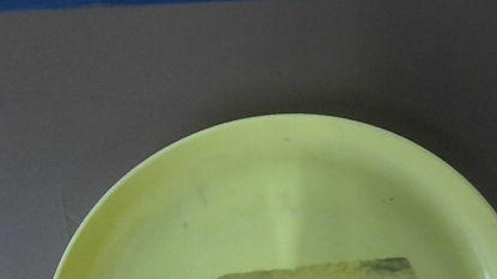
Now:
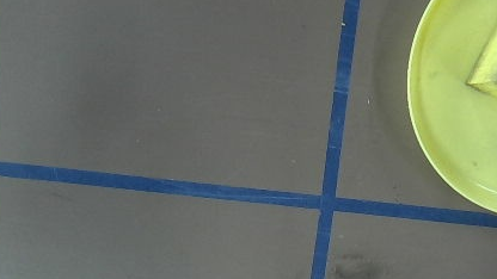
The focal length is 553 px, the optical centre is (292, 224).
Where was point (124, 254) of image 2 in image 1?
out of view
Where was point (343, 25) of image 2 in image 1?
out of view
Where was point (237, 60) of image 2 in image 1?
out of view
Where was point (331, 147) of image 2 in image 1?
out of view
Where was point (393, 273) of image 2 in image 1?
out of view
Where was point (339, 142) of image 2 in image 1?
out of view
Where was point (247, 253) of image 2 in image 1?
out of view
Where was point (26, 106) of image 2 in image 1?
out of view
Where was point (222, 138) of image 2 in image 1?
out of view
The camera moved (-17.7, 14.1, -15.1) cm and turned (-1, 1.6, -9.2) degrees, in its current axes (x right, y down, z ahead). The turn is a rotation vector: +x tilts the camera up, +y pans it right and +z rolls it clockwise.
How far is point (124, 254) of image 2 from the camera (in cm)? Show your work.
Match in image 1: out of view, so can't triangulate
Estimated depth ≈ 39.0 cm
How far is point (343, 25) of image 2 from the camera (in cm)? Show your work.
Match in image 1: out of view, so can't triangulate
Estimated depth ≈ 36.3 cm
